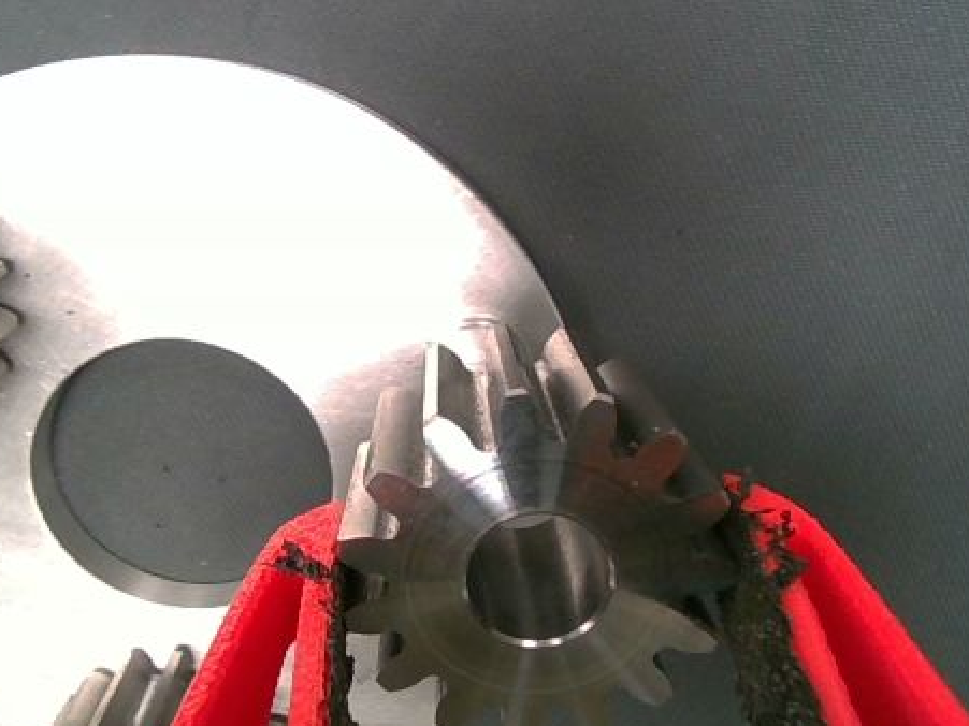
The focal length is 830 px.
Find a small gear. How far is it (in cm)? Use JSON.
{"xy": [531, 512], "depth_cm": 8.2}
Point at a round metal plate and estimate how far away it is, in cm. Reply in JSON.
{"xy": [164, 198], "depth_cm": 12.3}
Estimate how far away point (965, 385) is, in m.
0.146
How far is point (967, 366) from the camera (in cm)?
14.5
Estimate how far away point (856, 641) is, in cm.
7.1
